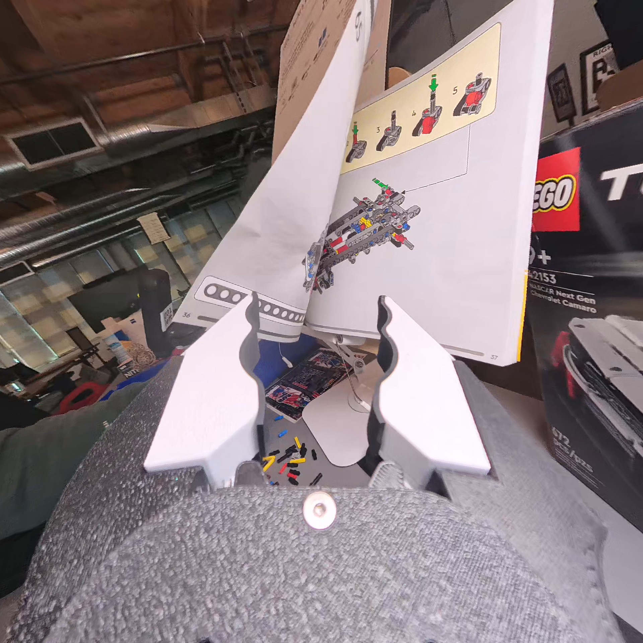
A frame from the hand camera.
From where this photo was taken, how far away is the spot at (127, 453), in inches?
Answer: 2.5 in, roughly.
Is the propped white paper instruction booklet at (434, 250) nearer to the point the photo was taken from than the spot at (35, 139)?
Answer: Yes
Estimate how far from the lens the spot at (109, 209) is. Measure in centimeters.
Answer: 466.5 cm from the camera.
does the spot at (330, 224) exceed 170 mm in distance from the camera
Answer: Yes
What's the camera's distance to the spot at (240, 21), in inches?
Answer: The camera is 119.8 in from the spot at (240, 21).
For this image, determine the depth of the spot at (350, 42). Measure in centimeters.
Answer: Estimated at 17.8 cm.
